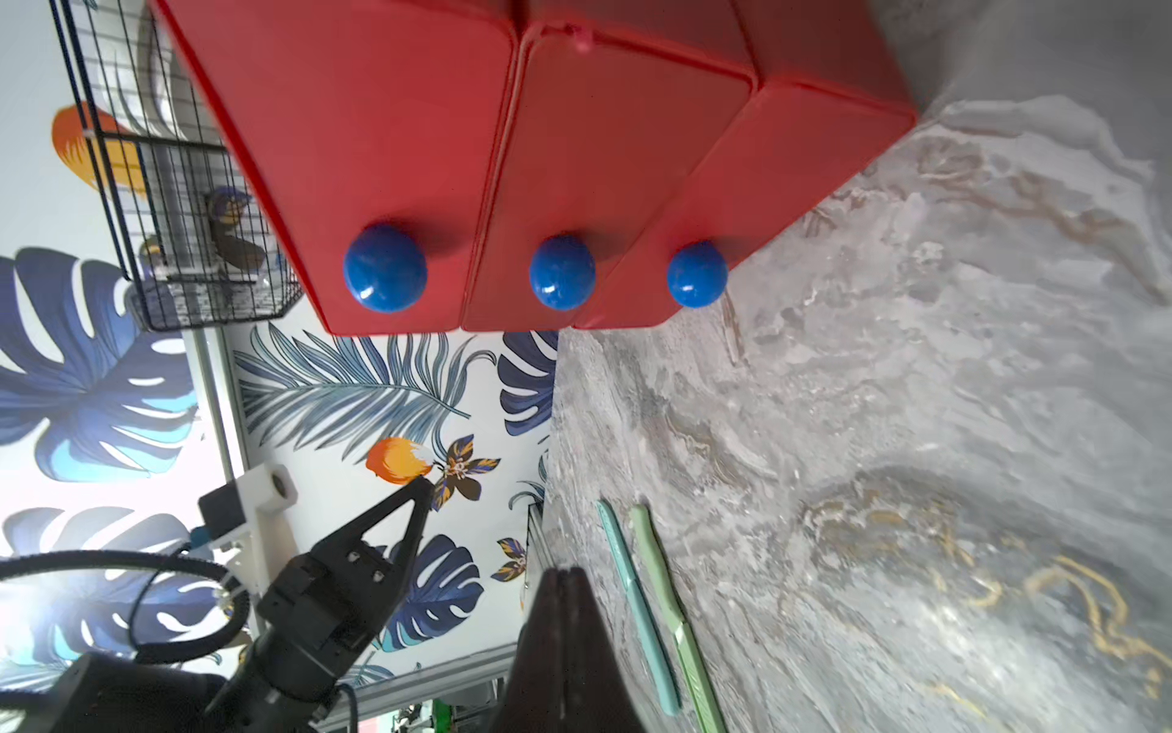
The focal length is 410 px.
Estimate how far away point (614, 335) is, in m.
0.386
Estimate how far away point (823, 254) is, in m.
0.188
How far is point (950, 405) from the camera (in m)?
0.146
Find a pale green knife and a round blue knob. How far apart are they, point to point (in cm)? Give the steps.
Pale green knife: pixel (705, 706), depth ≈ 26.9 cm
Round blue knob: pixel (384, 266), depth ≈ 15.2 cm
Offset in the image plane ≈ 29.2 cm
Depth offset = 26.9 - 15.2 = 11.7 cm
Total distance = sqrt(offset in the image plane^2 + depth offset^2) = sqrt(29.2^2 + 11.7^2) = 31.5 cm
